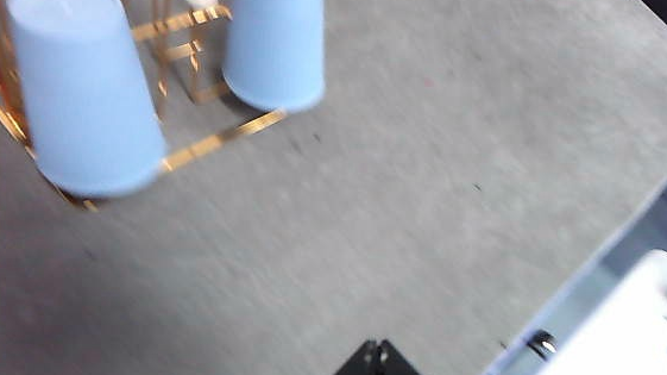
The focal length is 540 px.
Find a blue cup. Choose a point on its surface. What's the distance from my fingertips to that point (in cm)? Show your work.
Where the fingertips would meet: at (375, 358), depth ≈ 13.3 cm
Blue cup: at (274, 69), depth ≈ 41.7 cm
Forward = object depth − fingertip depth = 41.7 − 13.3 = 28.4 cm
Right of the fingertips ≈ -7.9 cm
Down from the fingertips ≈ -16.6 cm
Total distance = √(forward² + right² + down²) = √(28.4² + (-7.9)² + (-16.6)²) = 33.8 cm
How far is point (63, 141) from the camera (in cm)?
32.8
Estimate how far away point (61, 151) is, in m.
0.334
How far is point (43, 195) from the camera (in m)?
0.393
